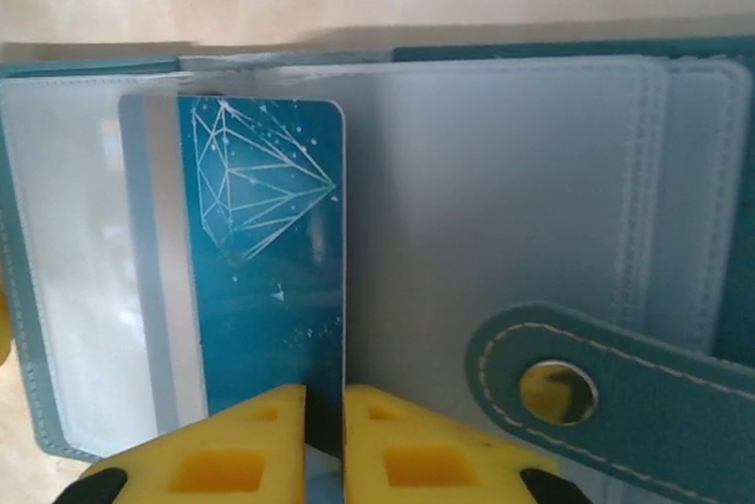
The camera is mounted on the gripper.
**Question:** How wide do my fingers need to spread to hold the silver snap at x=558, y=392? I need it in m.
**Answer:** Around 0.011 metres across.

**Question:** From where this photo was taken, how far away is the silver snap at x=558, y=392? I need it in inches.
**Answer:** About 3.2 inches.

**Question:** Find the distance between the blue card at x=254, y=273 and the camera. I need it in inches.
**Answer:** Close to 3.7 inches.

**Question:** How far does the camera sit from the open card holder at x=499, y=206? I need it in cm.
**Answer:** About 8.5 centimetres from the camera.

